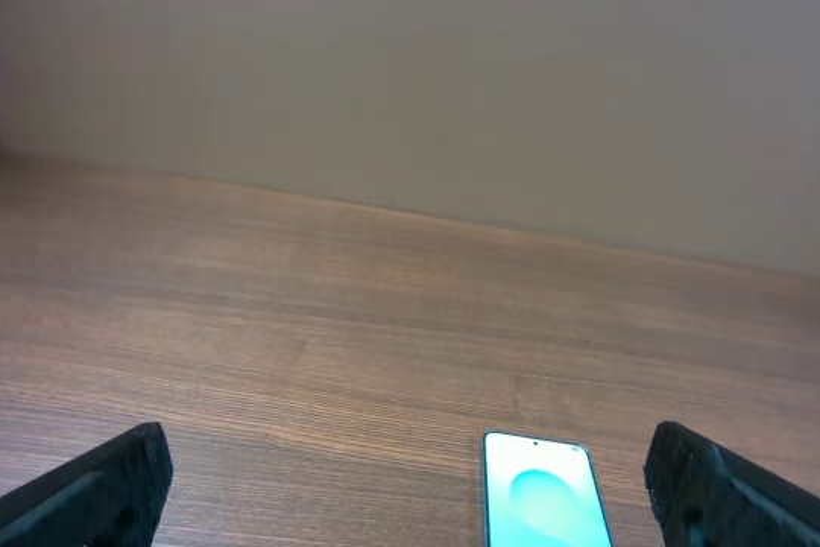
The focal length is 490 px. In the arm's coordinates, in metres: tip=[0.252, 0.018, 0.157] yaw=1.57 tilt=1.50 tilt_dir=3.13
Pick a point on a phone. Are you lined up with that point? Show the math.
Phone: at (544, 508)
Spot straight below the gripper: below the image
Gap right in the image ≈ 0.103 m
Gap up in the image ≈ 0.109 m
Image right, in the arm's axes = (cos(yaw), sin(yaw)) = (cos(1.57), sin(1.57)) = (0.001, 1.000)
Image up, in the arm's axes = (-sin(yaw), cos(yaw)) = (-1.000, 0.001)
Move = gap right × image right + gap up × image up = 0.103 × (0.001, 1.000) + 0.109 × (-1.000, 0.001) = (-0.109, 0.103) m
Target = tip + move = (0.252, 0.018) + (-0.109, 0.103) = (0.143, 0.121) m
Distance to move = √((-0.109)² + 0.103²) = 0.150 m
Lined up (within 0.02 m)? 0.150 ≥ 0.02, so no
